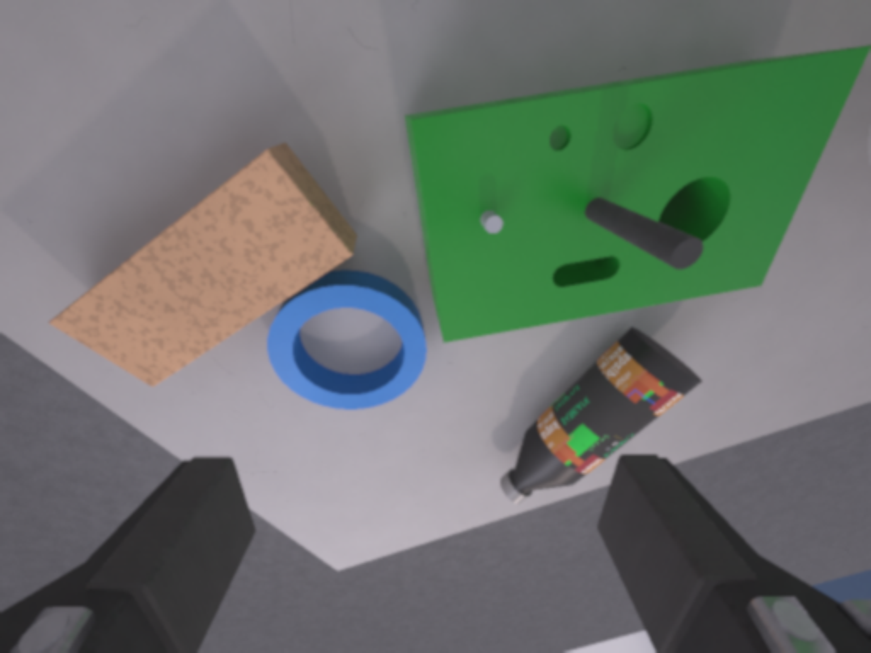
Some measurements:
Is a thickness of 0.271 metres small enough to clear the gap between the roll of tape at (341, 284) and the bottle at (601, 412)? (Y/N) N
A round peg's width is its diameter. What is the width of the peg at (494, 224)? 0.008 metres
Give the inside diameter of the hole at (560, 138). 0.010 metres
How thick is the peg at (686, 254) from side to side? 0.011 metres
